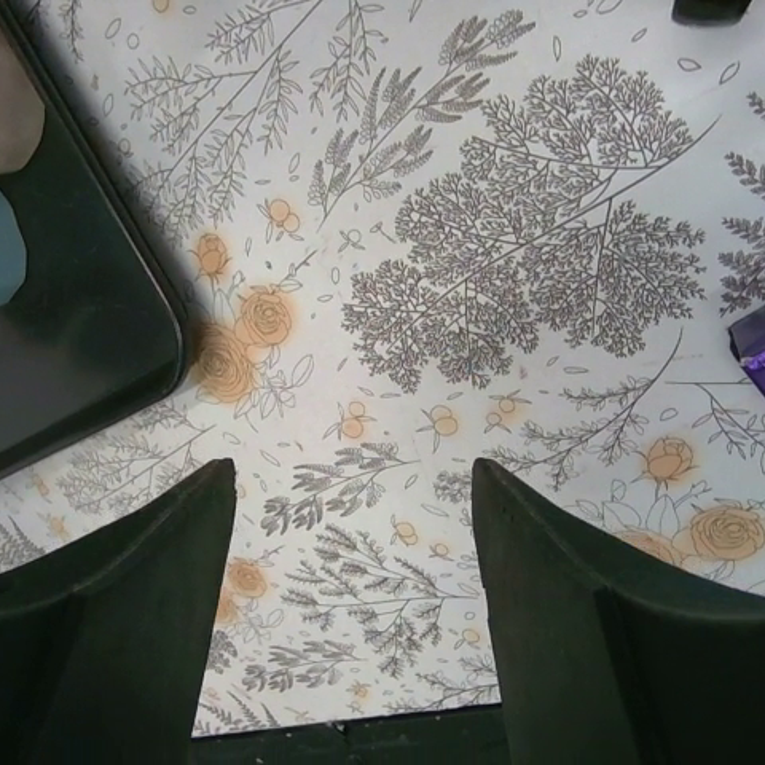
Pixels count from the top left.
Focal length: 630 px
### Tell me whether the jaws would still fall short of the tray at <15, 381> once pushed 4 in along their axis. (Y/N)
Y.

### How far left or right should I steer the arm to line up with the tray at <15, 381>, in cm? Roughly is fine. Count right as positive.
-22

